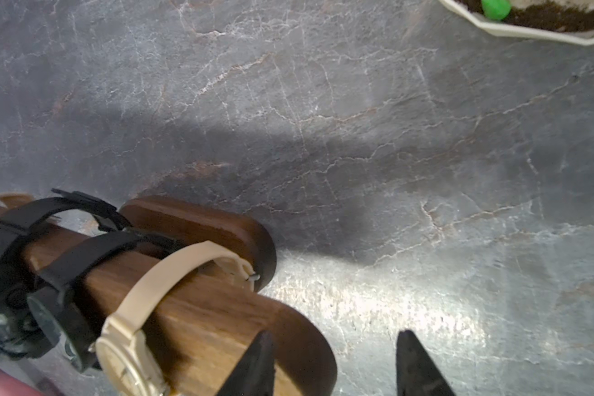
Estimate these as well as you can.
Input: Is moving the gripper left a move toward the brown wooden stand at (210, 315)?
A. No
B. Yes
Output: B. Yes
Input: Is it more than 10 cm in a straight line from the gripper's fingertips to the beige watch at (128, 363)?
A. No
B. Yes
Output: A. No
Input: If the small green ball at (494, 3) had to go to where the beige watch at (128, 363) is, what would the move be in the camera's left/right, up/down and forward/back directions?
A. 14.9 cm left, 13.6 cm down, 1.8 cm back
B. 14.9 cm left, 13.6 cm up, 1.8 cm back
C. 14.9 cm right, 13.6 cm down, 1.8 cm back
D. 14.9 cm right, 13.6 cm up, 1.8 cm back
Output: A. 14.9 cm left, 13.6 cm down, 1.8 cm back
